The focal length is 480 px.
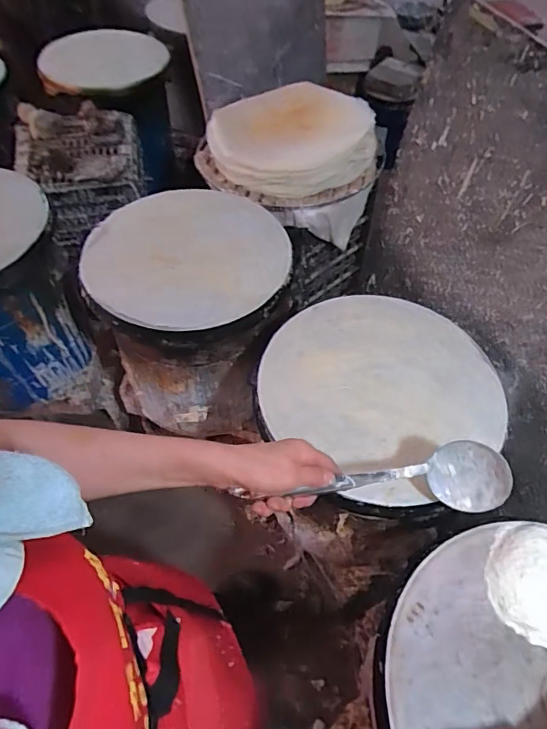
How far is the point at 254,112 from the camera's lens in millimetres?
1226

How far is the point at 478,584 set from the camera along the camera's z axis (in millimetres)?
598

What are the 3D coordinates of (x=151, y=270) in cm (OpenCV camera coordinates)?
(-22.5, -17.3, 88.6)

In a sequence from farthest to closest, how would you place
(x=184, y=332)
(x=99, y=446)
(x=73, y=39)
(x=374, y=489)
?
(x=73, y=39) > (x=184, y=332) > (x=374, y=489) > (x=99, y=446)

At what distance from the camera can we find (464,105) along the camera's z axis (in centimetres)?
85.3

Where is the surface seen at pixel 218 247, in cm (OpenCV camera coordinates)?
(-10.6, -22.6, 92.7)

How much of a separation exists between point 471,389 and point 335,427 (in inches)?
8.96

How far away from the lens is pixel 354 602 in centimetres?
139.1

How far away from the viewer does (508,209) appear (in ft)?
2.658

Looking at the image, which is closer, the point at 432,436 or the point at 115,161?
the point at 432,436

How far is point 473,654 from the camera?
1.800ft

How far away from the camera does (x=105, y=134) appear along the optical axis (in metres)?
1.306

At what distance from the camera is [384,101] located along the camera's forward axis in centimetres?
243.0

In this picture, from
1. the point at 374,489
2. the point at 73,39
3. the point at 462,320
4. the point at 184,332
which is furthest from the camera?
the point at 73,39

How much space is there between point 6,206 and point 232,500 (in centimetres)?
106.3

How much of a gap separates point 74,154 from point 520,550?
1.344m

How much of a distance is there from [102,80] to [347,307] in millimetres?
1031

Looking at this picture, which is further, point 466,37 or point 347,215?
point 347,215

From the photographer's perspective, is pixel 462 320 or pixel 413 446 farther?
pixel 462 320

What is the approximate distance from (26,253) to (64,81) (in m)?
0.786

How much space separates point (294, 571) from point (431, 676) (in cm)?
98.6

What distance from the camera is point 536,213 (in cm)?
76.1

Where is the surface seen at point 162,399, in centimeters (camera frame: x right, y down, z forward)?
(-24.1, 7.7, 104.9)
